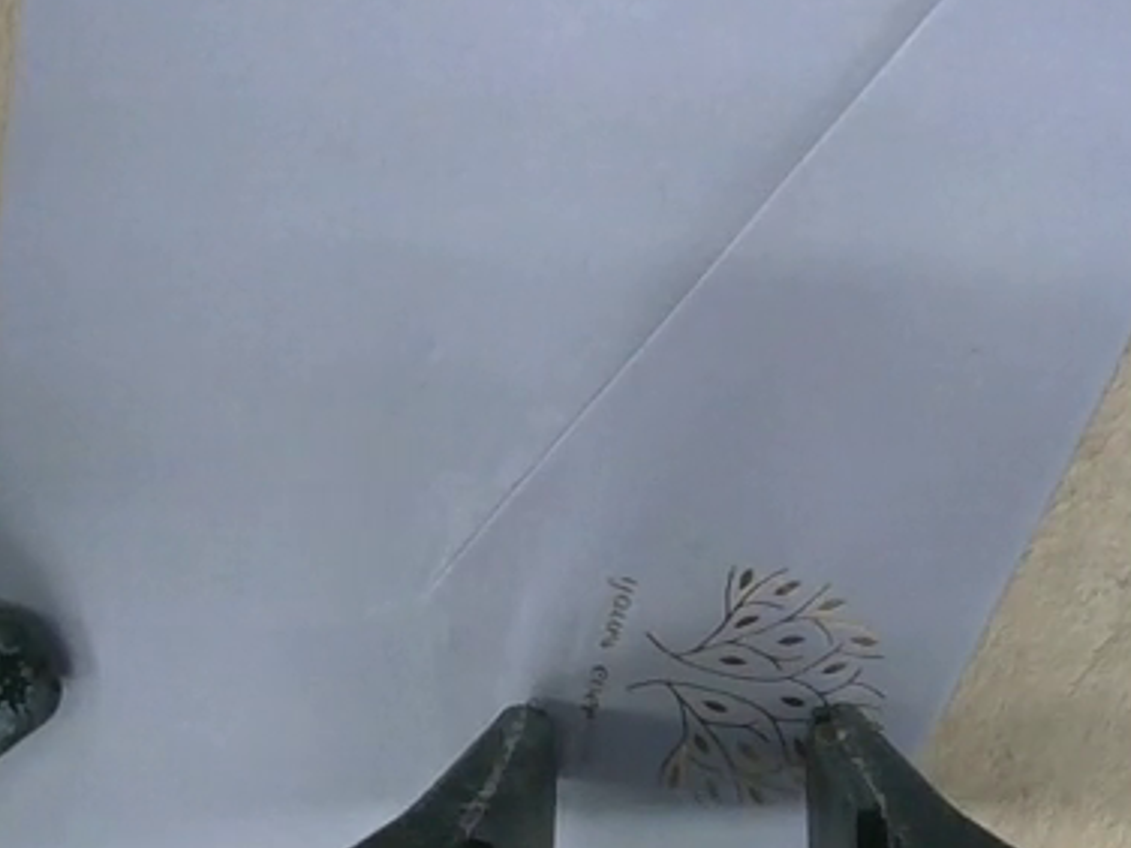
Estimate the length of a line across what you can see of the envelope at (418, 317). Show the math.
True size ≈ 11.2 cm
Endpoints: (14, 117), (992, 602)
Size in the image = √((992 − 14)² + (602 − 117)²) = 1092 px
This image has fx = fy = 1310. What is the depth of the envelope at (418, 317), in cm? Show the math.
Depth = focal length × true size ÷ size in the image = 1310 × 11.2 ÷ 1092 = 13.4 cm
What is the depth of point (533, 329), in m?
0.134
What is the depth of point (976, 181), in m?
0.126
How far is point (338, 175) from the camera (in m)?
0.129
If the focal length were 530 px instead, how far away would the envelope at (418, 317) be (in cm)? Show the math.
Depth = focal length × true size ÷ size in the image = 530 × 11.2 ÷ 1092 = 5.4 cm
